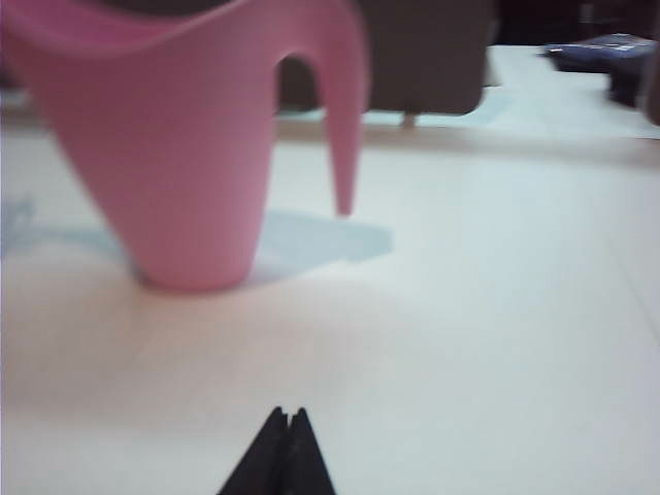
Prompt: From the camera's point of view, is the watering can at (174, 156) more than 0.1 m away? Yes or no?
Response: Yes.

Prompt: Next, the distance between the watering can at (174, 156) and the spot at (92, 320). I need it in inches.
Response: 5.5 in.

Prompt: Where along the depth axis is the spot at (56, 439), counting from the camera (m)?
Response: 0.248 m.

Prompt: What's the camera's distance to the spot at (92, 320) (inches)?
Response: 13.1 in.

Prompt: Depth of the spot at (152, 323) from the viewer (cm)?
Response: 32.9 cm.

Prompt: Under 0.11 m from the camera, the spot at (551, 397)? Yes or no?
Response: No.

